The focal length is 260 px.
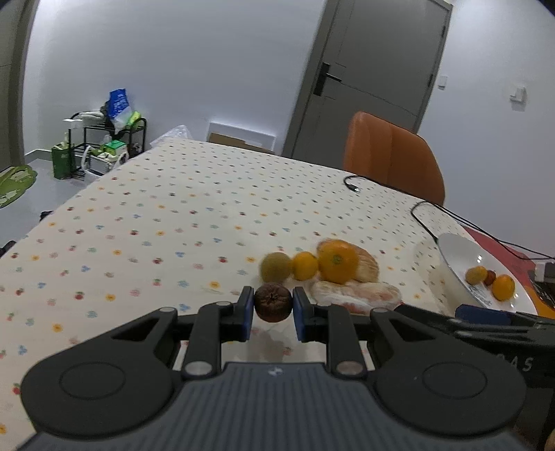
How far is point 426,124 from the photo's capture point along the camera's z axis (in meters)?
1.473

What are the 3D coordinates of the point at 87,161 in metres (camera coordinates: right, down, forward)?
(-1.225, -0.463, 1.319)

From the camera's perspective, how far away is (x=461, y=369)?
0.159ft

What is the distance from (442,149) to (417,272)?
1.436 metres

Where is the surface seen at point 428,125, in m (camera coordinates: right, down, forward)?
(1.064, -0.736, 1.447)

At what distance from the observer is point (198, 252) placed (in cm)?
22.2

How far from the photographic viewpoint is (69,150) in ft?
4.701

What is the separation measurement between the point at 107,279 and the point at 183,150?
0.331 m

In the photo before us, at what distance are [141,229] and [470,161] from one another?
1472 mm

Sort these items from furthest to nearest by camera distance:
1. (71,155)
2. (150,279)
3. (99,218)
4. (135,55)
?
(71,155) > (135,55) > (99,218) > (150,279)

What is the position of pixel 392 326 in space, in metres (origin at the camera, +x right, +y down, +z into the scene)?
(0.042, 0.034, 0.082)

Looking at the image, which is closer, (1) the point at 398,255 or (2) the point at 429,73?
(1) the point at 398,255

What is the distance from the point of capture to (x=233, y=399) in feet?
0.158

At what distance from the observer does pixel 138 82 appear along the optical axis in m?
1.420

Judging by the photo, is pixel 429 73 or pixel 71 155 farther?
pixel 71 155

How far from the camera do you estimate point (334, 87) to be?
4.828 feet

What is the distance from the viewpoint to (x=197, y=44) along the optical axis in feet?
4.309

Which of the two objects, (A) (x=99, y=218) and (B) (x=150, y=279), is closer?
(B) (x=150, y=279)

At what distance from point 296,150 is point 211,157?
1.362 m

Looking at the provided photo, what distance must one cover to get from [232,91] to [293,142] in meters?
0.541

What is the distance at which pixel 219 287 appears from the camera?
196 millimetres

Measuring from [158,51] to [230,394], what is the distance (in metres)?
1.965

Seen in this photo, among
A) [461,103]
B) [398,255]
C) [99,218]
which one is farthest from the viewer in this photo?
[461,103]
